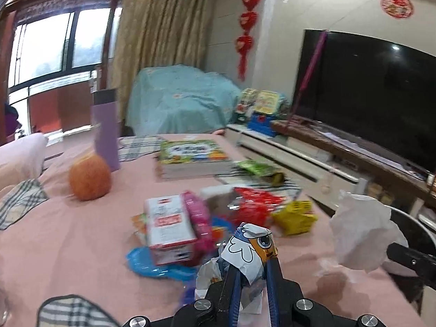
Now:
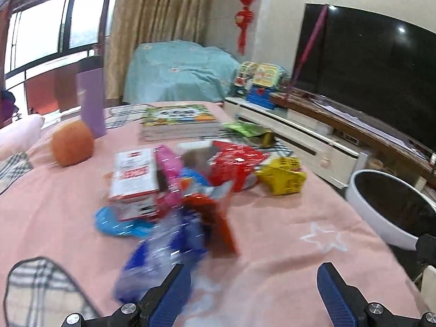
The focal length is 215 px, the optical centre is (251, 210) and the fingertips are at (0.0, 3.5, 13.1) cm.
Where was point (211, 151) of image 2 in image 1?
[232, 196]
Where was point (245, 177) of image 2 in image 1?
[265, 221]
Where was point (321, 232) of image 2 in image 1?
[332, 267]
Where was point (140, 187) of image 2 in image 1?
[177, 236]
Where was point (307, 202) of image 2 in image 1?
[318, 240]
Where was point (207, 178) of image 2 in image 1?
[230, 222]
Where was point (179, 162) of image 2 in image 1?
[205, 208]
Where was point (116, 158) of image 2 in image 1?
[148, 205]
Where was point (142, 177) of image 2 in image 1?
[176, 225]
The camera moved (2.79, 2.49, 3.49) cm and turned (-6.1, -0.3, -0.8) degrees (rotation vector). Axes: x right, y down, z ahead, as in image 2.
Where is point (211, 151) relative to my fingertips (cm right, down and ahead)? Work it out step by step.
In image 1: (232, 196)
Lens distortion: too large to triangulate
Depth by eye ≈ 27.3 cm
Right of the camera ≈ -5.3 cm
Down from the camera ≈ -7.8 cm
Offset = (right, down, depth) − fingertips = (-5.3, -7.8, 27.3) − (0.0, 3.5, 13.1) = (-5.3, -11.3, 14.2) cm
Would closing now pinch that exact spot? no
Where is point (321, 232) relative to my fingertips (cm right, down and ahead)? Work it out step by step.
In image 1: (332, 267)
Lens distortion: too large to triangulate
Depth by eye ≈ 25.3 cm
Right of the camera ≈ 8.7 cm
Down from the camera ≈ 2.7 cm
Offset = (right, down, depth) − fingertips = (8.7, 2.7, 25.3) − (0.0, 3.5, 13.1) = (8.7, -0.8, 12.2) cm
Would closing now pinch that exact spot? no
